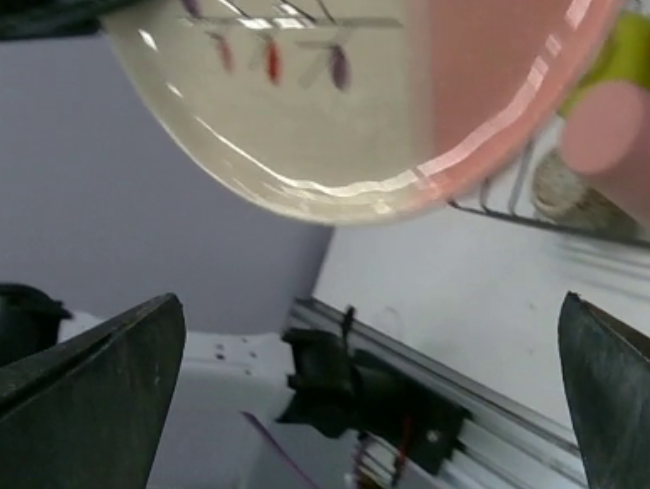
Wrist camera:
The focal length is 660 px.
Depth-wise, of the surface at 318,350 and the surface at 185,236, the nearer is the surface at 318,350.
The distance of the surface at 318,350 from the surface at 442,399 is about 12.9 centimetres.
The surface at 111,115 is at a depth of 80.7 centimetres.
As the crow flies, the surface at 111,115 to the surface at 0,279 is 22.6 centimetres.
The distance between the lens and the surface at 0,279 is 78.8 centimetres.
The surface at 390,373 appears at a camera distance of 69.8 centimetres.
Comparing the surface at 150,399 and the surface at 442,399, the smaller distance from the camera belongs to the surface at 150,399.
